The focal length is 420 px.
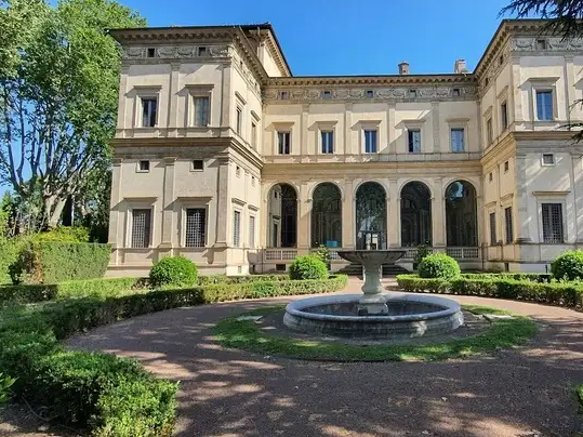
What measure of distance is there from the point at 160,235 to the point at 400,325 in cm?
1819

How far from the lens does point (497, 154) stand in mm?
22864

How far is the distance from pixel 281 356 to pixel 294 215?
23685 millimetres

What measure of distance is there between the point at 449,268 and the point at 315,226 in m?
14.8

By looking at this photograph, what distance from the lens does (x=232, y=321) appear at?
1006 centimetres

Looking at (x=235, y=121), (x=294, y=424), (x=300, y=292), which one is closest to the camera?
(x=294, y=424)

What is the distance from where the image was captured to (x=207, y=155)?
23.3 m

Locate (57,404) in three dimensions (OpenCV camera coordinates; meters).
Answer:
(-2.26, 1.83, 4.61)

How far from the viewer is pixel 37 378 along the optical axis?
191 inches

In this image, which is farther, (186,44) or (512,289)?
(186,44)

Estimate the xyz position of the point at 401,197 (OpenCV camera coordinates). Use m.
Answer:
(8.10, -1.55, 29.59)

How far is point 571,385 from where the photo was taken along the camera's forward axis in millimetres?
4672

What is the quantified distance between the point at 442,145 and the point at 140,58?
18.5 m

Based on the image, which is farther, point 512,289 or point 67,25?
point 67,25

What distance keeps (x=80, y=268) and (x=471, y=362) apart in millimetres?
19315

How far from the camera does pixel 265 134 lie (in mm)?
28183

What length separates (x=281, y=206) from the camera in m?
30.2

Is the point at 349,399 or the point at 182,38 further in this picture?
the point at 182,38

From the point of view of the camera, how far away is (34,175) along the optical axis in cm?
2903

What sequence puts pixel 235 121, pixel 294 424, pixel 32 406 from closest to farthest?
pixel 294 424, pixel 32 406, pixel 235 121

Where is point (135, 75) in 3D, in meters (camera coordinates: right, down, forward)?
(-8.27, -7.84, 24.32)

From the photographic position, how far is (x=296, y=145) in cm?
2781

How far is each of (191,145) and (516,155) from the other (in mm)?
17298
